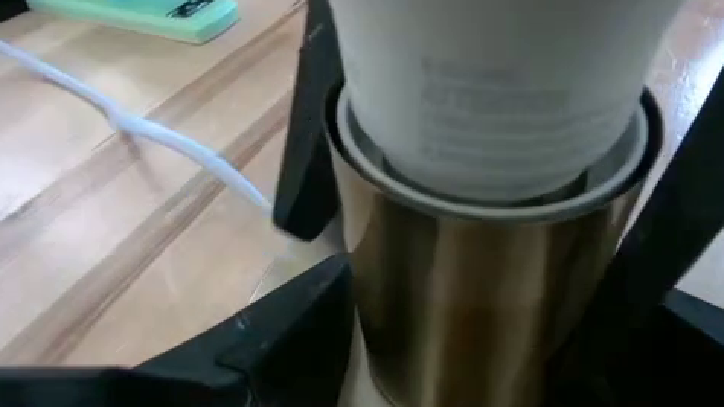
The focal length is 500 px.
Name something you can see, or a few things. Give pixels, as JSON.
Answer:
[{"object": "white cord", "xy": [156, 133]}]

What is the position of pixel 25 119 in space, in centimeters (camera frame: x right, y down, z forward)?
(-14.1, -3.5, 22.1)

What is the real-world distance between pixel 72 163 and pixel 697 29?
0.283 metres

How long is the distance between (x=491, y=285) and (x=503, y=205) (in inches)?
0.48

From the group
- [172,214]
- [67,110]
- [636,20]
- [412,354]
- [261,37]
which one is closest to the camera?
[636,20]

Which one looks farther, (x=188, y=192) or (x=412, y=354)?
(x=188, y=192)

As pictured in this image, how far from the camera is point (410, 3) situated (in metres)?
0.046

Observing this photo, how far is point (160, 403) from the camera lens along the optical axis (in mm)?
44

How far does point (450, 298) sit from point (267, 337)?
0.086ft

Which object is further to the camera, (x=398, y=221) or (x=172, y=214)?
(x=172, y=214)

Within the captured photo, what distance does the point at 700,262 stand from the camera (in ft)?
0.422

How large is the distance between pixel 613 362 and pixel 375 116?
6.3 centimetres

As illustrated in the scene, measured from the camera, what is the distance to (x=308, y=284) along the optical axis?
0.090 metres

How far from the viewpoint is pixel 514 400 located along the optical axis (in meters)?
0.094

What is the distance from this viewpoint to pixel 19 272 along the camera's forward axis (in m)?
0.162

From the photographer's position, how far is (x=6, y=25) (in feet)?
0.932

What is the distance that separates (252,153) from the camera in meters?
0.192

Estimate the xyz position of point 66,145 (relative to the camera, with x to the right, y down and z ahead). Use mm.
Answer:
(-115, -23, 205)
